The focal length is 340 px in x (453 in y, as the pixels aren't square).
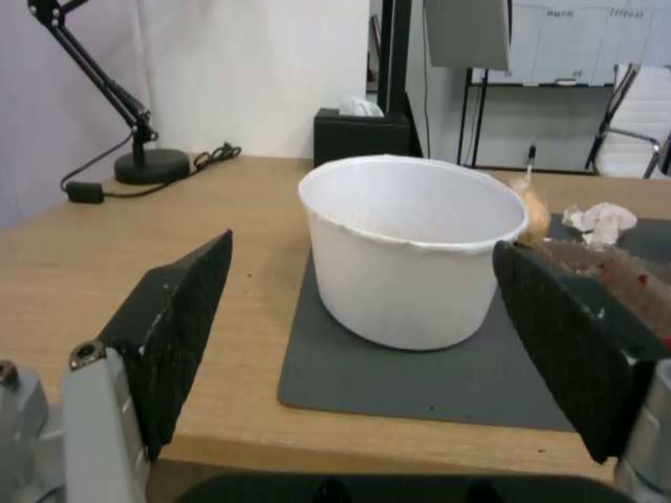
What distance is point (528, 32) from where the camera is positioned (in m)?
2.496

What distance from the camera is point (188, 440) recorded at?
0.816 ft

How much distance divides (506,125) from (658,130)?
0.979m

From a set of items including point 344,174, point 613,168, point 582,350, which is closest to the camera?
point 582,350

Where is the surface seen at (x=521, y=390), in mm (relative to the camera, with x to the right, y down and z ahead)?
(156, 86, 280)

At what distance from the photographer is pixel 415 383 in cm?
28.3

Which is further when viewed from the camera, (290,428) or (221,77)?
(221,77)

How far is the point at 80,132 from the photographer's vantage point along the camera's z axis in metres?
0.828

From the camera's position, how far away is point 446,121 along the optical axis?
290.4 centimetres

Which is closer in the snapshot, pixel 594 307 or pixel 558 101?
pixel 594 307

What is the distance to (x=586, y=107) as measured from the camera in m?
2.805

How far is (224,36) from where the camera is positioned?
778mm

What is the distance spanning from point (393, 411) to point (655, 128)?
2876 millimetres

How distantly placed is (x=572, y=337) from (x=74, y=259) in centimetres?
52.3

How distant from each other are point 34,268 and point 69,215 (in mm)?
145

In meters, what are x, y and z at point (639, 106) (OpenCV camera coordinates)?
(1.940, -0.698, 2.127)

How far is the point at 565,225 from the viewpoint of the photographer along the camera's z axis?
1.818ft

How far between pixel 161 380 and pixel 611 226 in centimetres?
62.6

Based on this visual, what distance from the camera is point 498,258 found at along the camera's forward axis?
119 millimetres

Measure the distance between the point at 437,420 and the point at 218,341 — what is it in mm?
202

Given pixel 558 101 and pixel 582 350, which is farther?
pixel 558 101

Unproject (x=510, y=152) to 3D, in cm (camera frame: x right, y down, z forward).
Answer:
(154.7, -66.2, 295.9)

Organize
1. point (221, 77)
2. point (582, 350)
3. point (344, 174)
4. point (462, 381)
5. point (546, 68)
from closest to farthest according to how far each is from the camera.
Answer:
1. point (582, 350)
2. point (462, 381)
3. point (344, 174)
4. point (221, 77)
5. point (546, 68)
